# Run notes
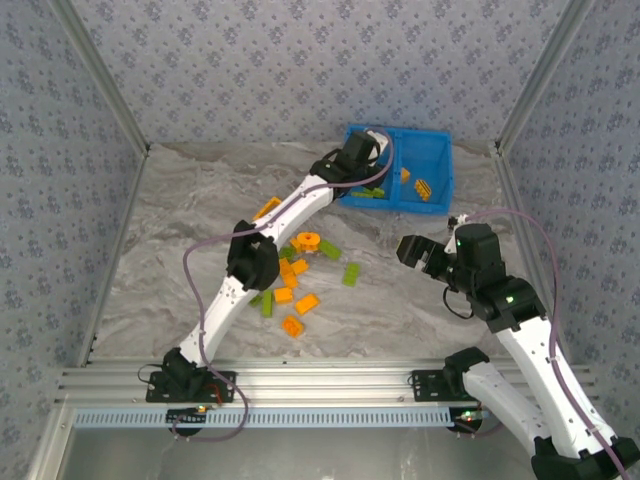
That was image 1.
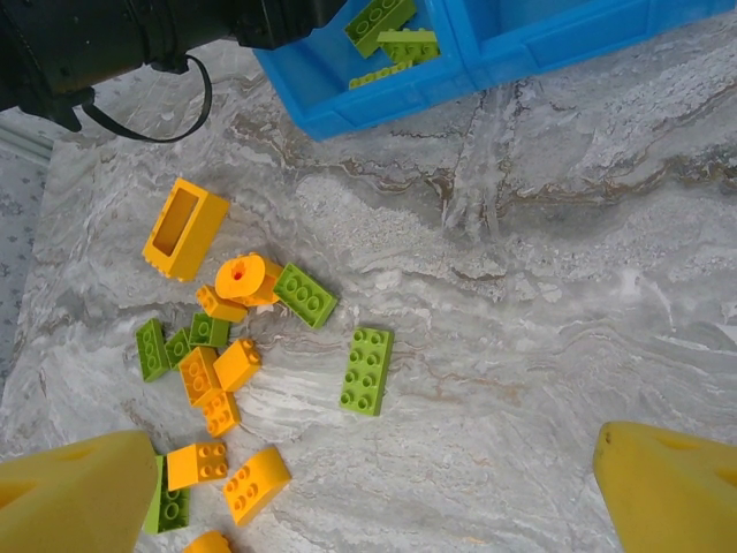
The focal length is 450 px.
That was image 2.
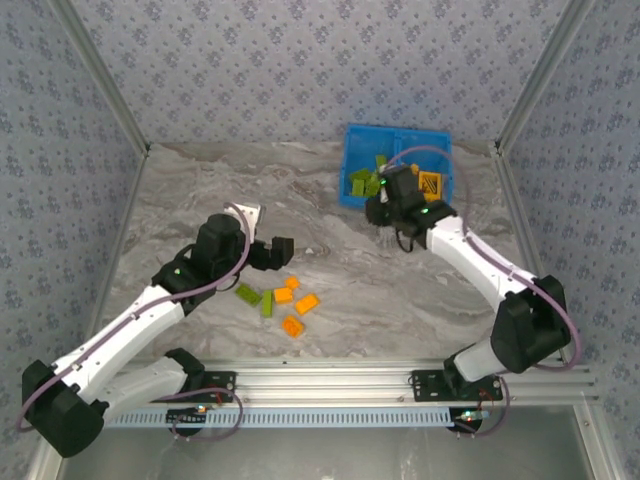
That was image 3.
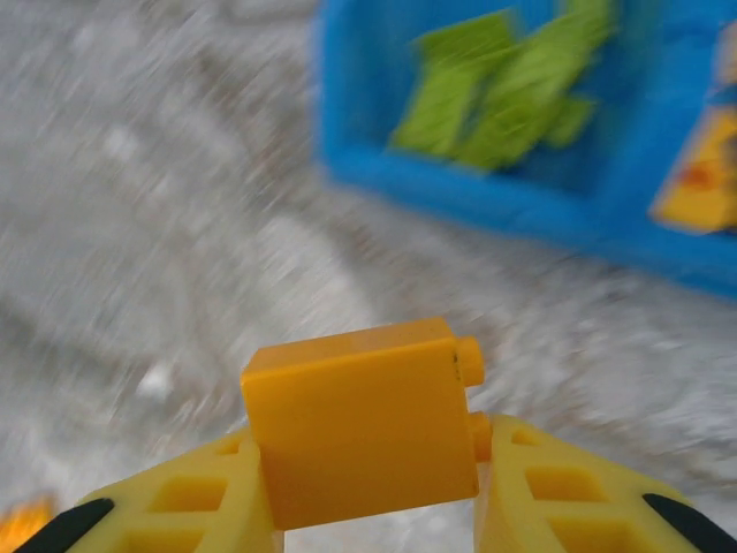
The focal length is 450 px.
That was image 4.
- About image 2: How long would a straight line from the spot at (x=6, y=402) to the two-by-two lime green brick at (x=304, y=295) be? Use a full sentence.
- The vector from the spot at (x=6, y=402) to the two-by-two lime green brick at (x=304, y=295) has a length of 0.563 metres.
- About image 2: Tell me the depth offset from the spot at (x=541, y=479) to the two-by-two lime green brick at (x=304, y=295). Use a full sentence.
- Subtracting the depth of the spot at (x=541, y=479) from that of the two-by-two lime green brick at (x=304, y=295) gives 0.124 metres.
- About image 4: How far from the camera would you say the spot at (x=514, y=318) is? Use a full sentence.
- In camera coordinates, the spot at (x=514, y=318) has a depth of 0.261 metres.
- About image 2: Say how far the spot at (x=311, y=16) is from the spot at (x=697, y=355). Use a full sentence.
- Measured in 3D, the distance from the spot at (x=311, y=16) to the spot at (x=697, y=355) is 0.289 metres.
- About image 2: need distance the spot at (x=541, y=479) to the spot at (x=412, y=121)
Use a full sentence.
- The distance separating the spot at (x=541, y=479) and the spot at (x=412, y=121) is roughly 0.293 metres.
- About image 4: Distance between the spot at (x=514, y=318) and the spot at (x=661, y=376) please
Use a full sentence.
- A straight line from the spot at (x=514, y=318) to the spot at (x=661, y=376) would be 0.083 metres long.
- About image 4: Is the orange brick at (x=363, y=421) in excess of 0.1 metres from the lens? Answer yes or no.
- No.
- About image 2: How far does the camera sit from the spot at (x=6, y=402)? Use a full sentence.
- The spot at (x=6, y=402) sits 0.650 metres from the camera.
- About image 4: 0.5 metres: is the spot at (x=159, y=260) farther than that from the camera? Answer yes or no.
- No.
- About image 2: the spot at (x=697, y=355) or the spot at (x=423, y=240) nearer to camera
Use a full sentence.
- Looking at the spot at (x=697, y=355) and the spot at (x=423, y=240), what sits nearer the lens is the spot at (x=697, y=355).
